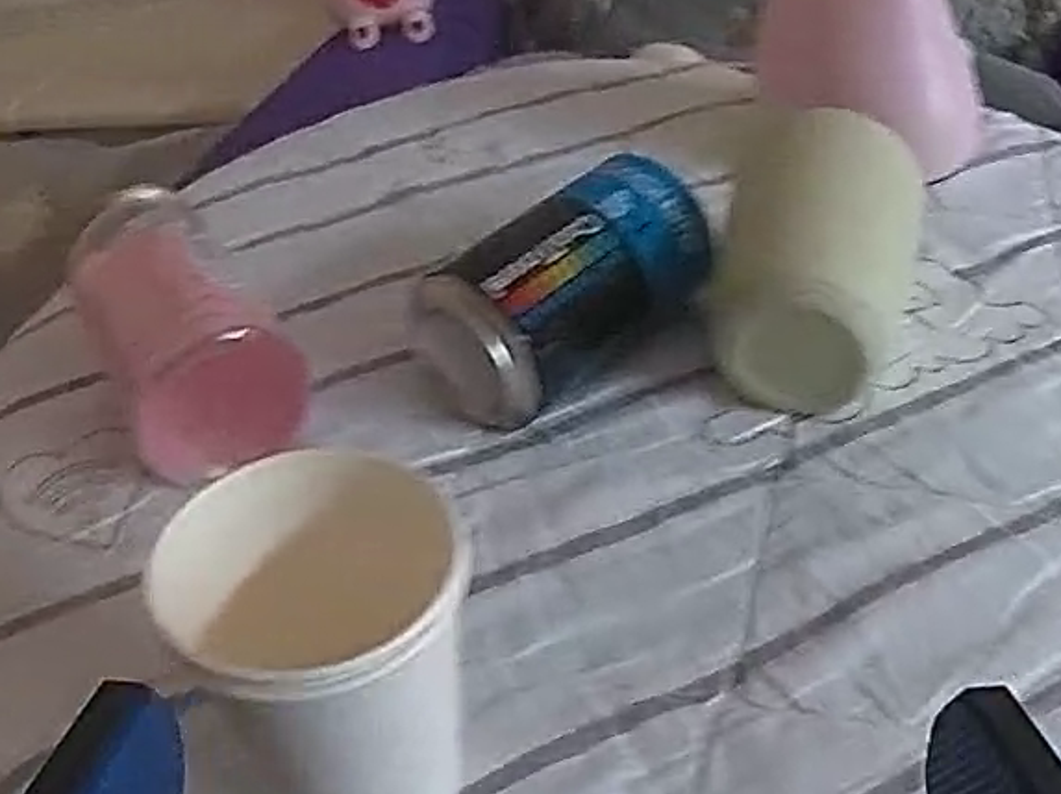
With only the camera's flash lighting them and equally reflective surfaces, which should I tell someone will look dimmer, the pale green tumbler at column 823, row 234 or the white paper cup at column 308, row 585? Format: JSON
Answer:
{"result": "the pale green tumbler"}
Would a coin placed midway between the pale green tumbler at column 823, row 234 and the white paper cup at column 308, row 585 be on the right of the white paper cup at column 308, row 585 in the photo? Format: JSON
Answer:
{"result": "yes"}
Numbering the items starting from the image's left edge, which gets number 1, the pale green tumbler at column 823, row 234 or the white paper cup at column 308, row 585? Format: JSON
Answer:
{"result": "the white paper cup"}
